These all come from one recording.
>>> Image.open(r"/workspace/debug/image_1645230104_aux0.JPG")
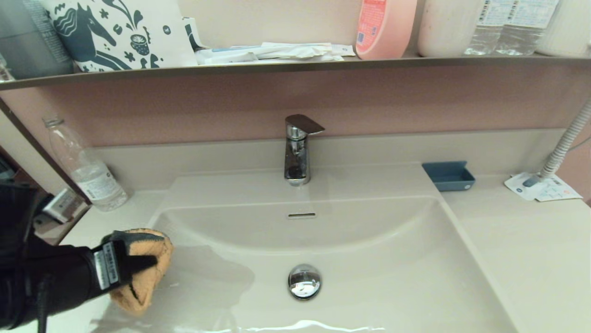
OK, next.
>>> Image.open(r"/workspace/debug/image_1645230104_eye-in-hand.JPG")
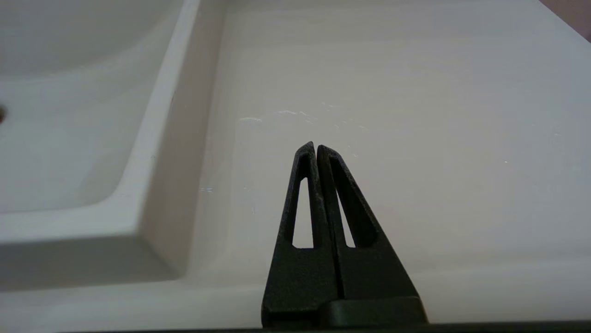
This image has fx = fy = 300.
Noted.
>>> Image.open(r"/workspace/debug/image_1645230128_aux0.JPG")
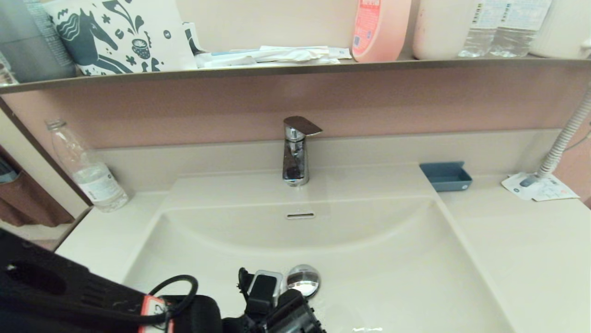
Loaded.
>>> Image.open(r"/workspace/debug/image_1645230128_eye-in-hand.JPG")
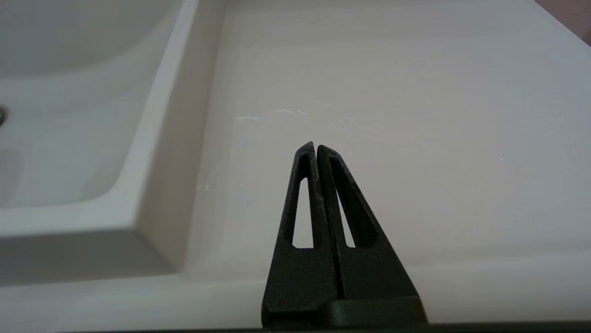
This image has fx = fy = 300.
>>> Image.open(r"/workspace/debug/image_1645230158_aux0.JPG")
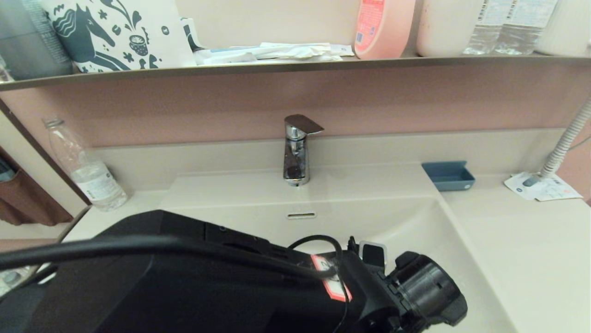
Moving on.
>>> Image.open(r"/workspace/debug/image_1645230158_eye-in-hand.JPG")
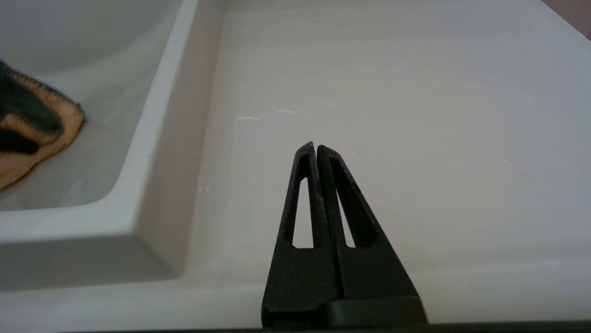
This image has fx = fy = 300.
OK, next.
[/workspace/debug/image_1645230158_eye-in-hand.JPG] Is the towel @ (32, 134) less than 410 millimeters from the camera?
Yep.
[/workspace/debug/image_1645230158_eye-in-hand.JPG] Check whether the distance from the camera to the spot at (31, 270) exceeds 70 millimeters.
Yep.
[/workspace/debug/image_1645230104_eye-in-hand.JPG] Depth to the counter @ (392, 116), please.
Estimated at 254 millimeters.
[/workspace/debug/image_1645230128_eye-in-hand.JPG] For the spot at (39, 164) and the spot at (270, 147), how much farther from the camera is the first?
The spot at (39, 164) is farther by 43 millimeters.
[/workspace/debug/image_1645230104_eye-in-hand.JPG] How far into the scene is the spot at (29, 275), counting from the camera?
171 millimeters from the camera.
